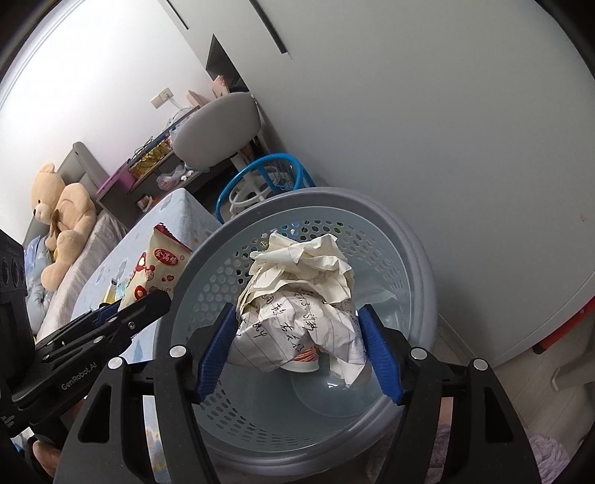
Query: Tell me the distance from the camera to the spot at pixel <264, 97>. Use cm. Digits only.
Result: 63.2
Query: Tell me the distance from the camera to the spot at pixel <159, 289>. Use cm. Digits only.
Result: 14.1
Query: Tell me the distance from the camera to the spot at pixel <235, 205>. Use cm. Digits only.
Result: 103.6
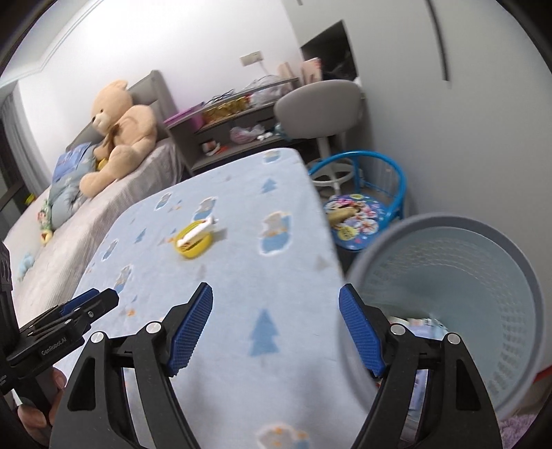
Query: Tell me the distance from the camera to the spot at pixel <458, 247>. Use cm. Digits only.
Result: 21.6
Query: Tell me the distance from the camera to the spot at pixel <117, 333>. Use cm. Digits only.
Result: 25.2
Query: Tell me the distance from the camera to the spot at pixel <261, 133>. Use cm. Digits only.
Result: 117.5
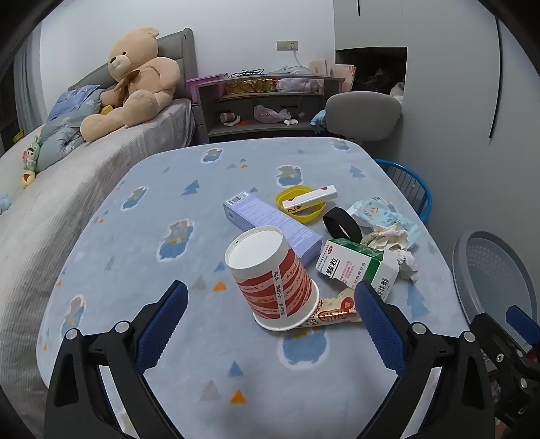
Query: Tell me the distance from the camera to the spot at pixel <142, 322>. Use cm. Digits only.
Result: 6.8
Query: Tell me the distance from the camera to the spot at pixel <160, 203>. Use cm. Digits only.
Result: 37.0
Query: Tell me the distance from the camera to the spot at pixel <380, 73>. Use cm. Digits only.
Result: 103.1
